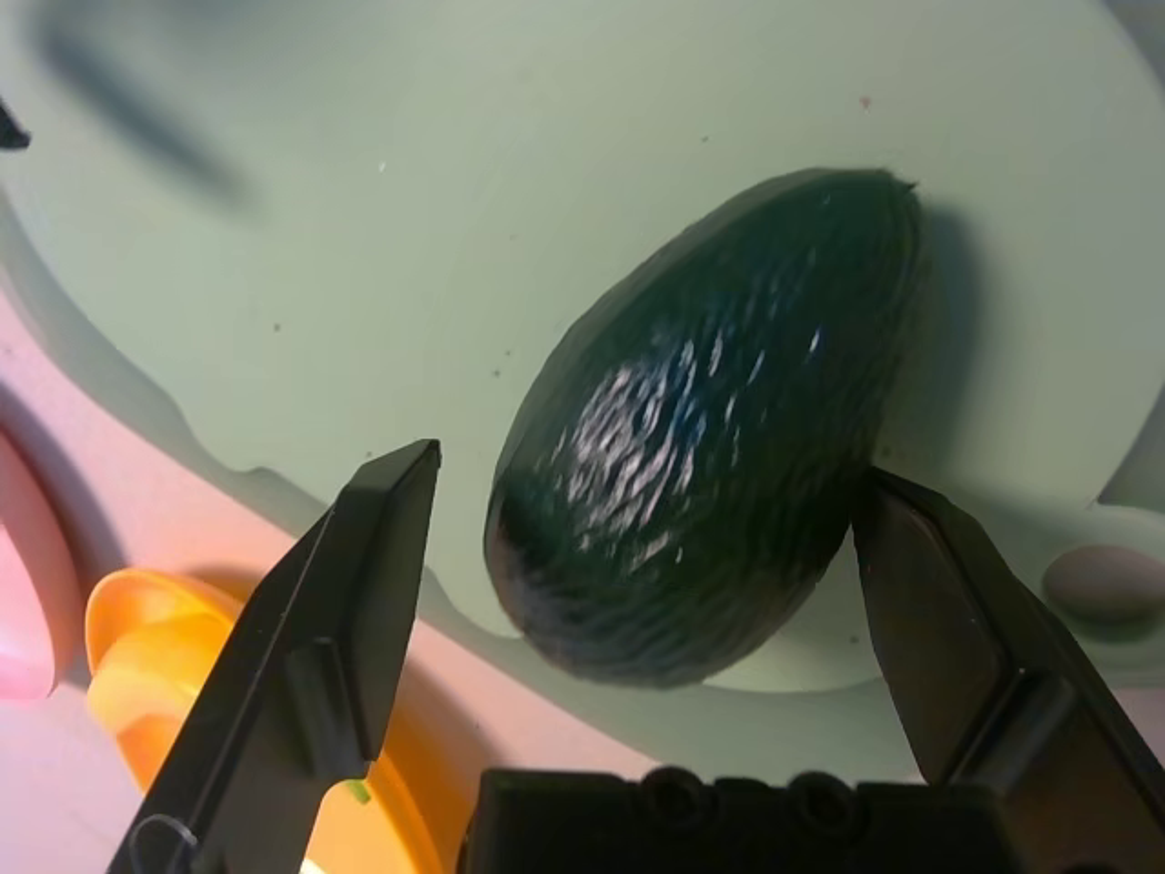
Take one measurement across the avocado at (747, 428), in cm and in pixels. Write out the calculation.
Actual size ≈ 4.7 cm
Edge pixels: (546, 360), (865, 469)
Size in the image = sqrt((865 - 546)^2 + (469 - 360)^2) = 337 px
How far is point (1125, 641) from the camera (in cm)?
11.7
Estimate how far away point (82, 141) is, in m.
0.202
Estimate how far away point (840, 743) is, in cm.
16.0
